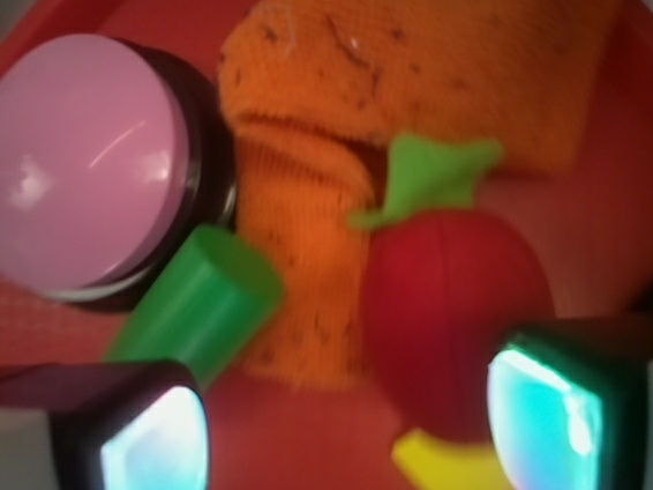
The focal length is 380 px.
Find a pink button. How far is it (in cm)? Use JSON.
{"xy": [82, 160], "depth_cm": 9.2}
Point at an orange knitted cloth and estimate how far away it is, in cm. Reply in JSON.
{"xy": [427, 67], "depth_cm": 8.6}
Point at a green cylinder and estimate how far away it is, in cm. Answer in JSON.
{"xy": [196, 309], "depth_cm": 8.7}
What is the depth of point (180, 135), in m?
0.10
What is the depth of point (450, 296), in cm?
7.3
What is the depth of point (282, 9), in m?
0.07
